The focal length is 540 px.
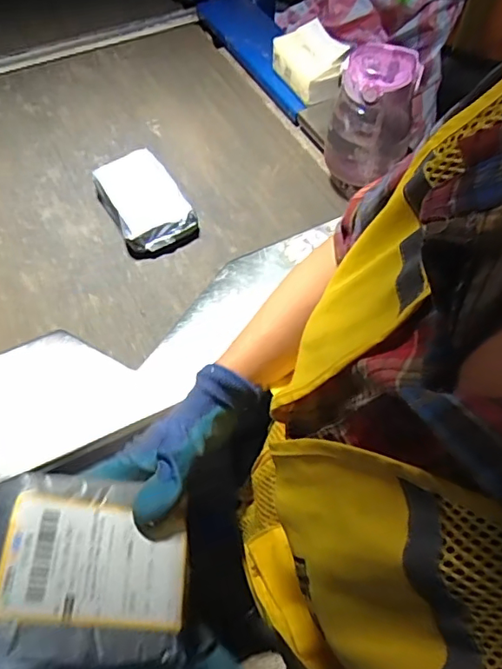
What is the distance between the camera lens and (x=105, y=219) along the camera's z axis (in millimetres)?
791

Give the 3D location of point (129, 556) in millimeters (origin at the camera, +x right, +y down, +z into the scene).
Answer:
(-84, 155, 375)

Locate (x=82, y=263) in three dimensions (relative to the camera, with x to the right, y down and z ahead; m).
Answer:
(-0.233, -0.098, 0.745)

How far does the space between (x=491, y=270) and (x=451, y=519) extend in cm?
11.0

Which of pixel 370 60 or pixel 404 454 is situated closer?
pixel 404 454

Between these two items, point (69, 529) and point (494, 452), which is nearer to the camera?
point (494, 452)

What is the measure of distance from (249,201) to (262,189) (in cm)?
3.5

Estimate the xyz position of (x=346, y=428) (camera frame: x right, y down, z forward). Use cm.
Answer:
(5.6, 5.5, 31.5)

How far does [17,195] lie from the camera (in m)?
0.81

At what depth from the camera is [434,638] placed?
23.7cm

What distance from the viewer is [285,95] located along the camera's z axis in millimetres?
966

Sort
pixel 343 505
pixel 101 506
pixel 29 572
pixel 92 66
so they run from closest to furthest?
pixel 343 505
pixel 29 572
pixel 101 506
pixel 92 66

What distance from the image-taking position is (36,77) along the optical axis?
0.97 meters

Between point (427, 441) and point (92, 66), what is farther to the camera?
point (92, 66)

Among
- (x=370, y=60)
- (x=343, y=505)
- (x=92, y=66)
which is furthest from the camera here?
(x=92, y=66)

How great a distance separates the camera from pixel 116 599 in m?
0.35

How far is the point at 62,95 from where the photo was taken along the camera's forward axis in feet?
3.10

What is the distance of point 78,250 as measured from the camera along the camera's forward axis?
757 millimetres

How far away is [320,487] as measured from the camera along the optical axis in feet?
1.02

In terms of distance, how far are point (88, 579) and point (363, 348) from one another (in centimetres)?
23.5

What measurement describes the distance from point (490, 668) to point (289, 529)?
0.480 ft

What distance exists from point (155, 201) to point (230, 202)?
5.32 inches

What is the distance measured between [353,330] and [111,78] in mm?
873
